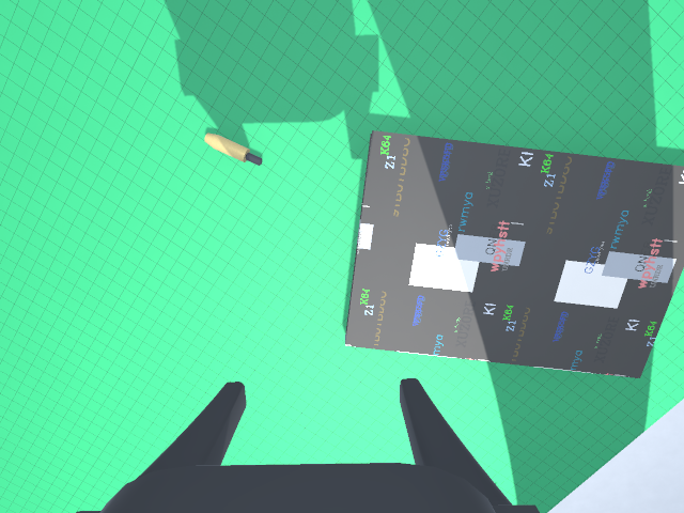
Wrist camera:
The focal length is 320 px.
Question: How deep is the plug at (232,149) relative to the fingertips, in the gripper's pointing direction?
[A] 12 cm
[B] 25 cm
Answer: A

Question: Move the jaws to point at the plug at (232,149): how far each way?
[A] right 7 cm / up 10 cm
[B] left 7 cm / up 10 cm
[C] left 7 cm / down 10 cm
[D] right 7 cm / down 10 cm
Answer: B

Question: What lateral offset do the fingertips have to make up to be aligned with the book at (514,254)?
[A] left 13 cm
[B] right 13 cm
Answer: B

